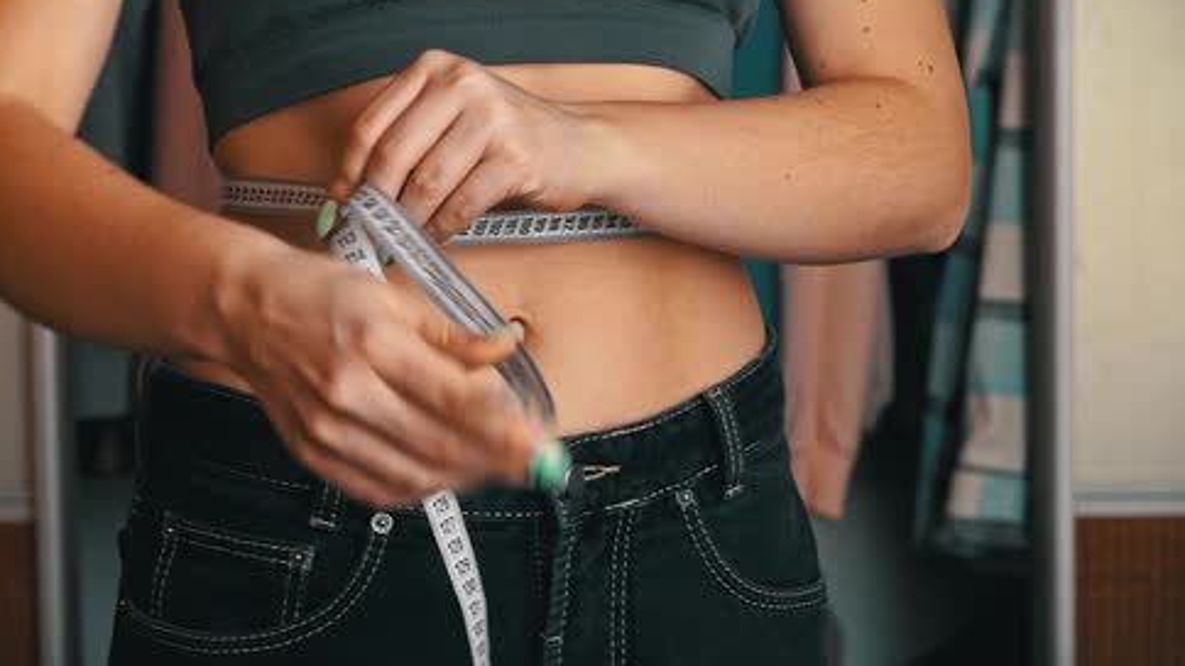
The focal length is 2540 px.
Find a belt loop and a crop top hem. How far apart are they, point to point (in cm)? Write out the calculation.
Belt loop: at (728, 441), depth ≈ 124.6 cm
Crop top hem: at (463, 35), depth ≈ 124.5 cm
Offset across the image ≈ 23.8 cm
Depth offset = 124.6 - 124.5 = 0.1 cm
Total distance = √(offset across the image² + depth offset²) = √(23.8² + 0.1²) = 23.8 cm
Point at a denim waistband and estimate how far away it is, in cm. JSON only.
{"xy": [598, 456], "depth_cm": 121.6}
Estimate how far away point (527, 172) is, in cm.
110.4
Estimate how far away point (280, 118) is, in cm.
125.9
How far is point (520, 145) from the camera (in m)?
1.098
